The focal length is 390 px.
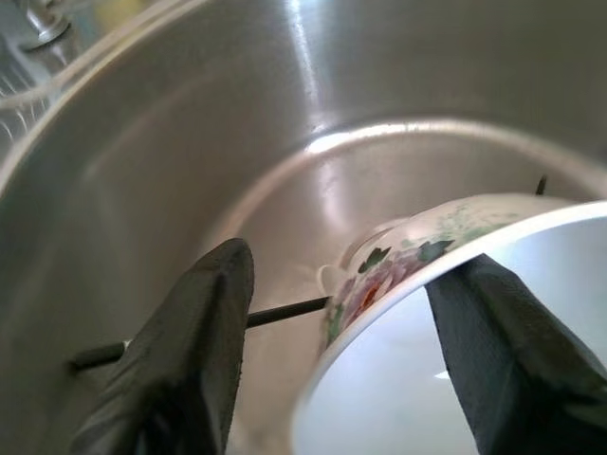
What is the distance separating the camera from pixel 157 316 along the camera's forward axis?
0.222 ft

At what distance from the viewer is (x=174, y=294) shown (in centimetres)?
7.3

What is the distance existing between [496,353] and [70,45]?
0.291 meters

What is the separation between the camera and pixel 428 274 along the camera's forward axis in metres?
0.083

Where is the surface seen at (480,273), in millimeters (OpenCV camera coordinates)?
(35, 10, 76)

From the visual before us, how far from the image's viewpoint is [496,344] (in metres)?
0.065

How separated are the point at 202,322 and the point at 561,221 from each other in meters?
0.073

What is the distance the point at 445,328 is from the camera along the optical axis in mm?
85

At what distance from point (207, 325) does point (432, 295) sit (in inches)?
2.18

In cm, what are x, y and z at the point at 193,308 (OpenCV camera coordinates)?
(-1.9, 1.5, 6.7)

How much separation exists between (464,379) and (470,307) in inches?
0.63

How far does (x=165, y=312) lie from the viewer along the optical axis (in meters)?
0.068

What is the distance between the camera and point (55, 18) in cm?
25.5

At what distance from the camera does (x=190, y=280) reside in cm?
7.6

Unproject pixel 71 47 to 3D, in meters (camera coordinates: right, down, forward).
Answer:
(-0.147, -0.111, 0.244)

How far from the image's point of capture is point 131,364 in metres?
0.060

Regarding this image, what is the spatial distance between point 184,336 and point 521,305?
58 mm
